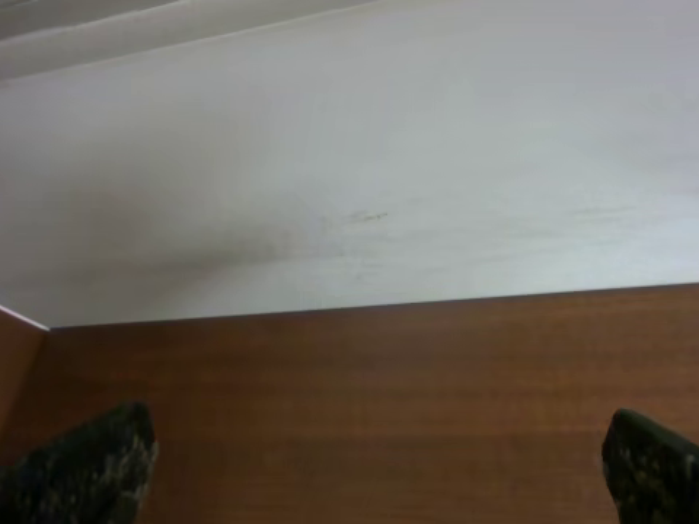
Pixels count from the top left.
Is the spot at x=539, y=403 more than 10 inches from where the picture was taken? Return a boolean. true
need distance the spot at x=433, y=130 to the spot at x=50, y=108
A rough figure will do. Estimated: 11 inches.
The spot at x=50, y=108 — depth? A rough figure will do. Somewhere near 14 inches.
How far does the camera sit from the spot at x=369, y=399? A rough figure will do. About 20 inches from the camera.
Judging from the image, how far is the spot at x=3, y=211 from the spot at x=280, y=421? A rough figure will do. Around 13 inches, point to point.
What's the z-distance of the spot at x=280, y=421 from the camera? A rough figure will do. I'd say 21 inches.
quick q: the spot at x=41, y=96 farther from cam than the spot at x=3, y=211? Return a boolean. false
